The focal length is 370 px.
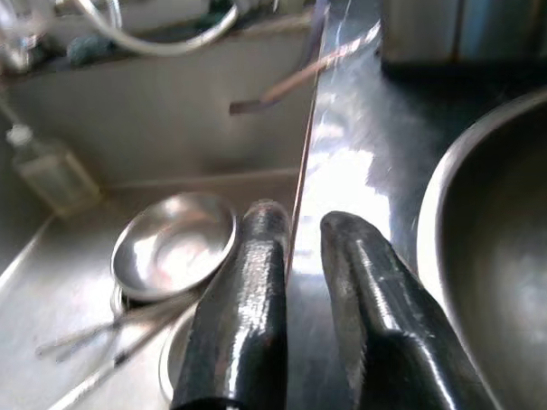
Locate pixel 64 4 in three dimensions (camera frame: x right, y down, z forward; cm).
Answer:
(-26.4, -25.3, 44.7)

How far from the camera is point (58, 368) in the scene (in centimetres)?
42.8

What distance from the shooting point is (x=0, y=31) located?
524mm

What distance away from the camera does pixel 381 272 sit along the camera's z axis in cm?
6.8

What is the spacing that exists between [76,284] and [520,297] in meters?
0.55

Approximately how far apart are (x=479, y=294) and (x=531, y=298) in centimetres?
1.7

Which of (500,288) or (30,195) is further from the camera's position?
(30,195)

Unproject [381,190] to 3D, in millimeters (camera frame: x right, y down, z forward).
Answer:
(53, -7, 177)

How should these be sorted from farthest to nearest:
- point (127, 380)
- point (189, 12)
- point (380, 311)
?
point (189, 12), point (127, 380), point (380, 311)

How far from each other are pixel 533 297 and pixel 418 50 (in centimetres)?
17.3

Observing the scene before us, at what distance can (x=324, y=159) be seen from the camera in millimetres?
206

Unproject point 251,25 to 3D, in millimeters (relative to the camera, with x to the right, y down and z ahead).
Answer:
(-26, -214, 423)

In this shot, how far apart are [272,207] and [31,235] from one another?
0.64m

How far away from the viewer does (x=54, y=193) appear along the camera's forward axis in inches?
24.28

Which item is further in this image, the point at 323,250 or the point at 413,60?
the point at 413,60

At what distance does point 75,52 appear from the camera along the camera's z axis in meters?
0.49

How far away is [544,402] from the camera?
103 mm

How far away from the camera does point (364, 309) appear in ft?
0.21

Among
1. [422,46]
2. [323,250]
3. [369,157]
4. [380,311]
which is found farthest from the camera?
[422,46]

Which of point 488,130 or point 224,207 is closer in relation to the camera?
point 488,130

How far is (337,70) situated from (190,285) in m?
0.31

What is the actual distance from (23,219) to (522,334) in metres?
0.68

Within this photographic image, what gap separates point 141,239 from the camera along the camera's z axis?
1.764 ft
